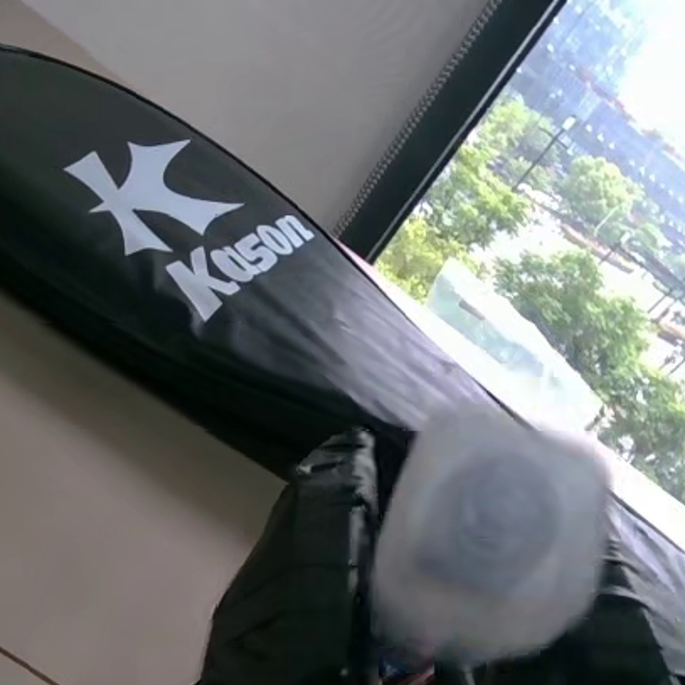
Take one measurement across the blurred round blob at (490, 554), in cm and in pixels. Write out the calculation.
Real span ≈ 2.4 cm
Edges: (457, 662), (529, 429)
Apparent span = √((529 − 457)² + (662 − 429)²) = 244 px
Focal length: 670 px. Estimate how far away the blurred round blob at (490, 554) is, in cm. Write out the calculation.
Depth = focal length × real span ÷ apparent span = 670 × 2.4 ÷ 244 = 6.6 cm
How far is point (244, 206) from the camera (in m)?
0.37
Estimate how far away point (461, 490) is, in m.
0.07
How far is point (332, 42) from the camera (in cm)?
60.4
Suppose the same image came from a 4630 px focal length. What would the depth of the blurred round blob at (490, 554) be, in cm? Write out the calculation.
Depth = focal length × real span ÷ apparent span = 4630 × 2.4 ÷ 244 = 45.5 cm
